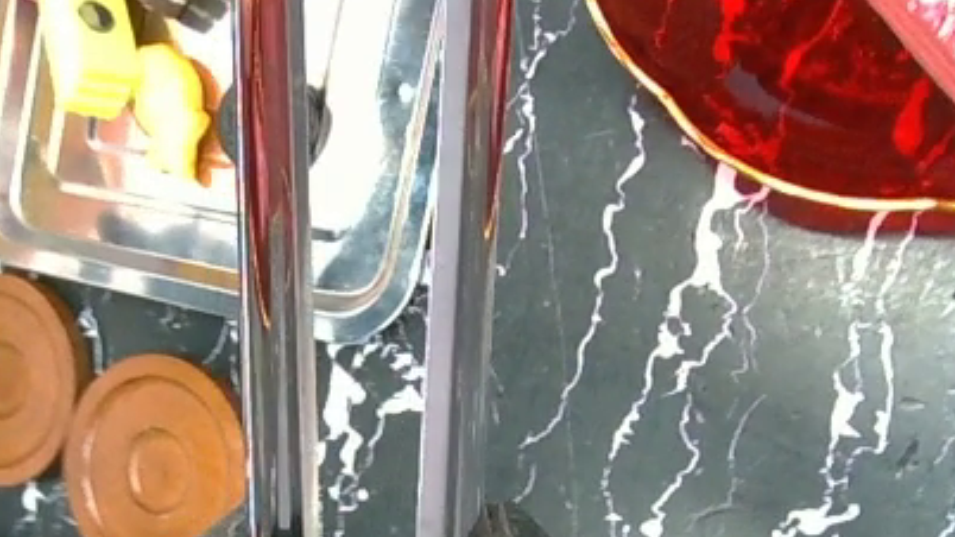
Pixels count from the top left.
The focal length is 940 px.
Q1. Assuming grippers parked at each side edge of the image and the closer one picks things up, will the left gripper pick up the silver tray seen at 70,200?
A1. yes

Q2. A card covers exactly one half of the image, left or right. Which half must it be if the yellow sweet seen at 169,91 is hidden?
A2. left

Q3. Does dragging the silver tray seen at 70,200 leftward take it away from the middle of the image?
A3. yes

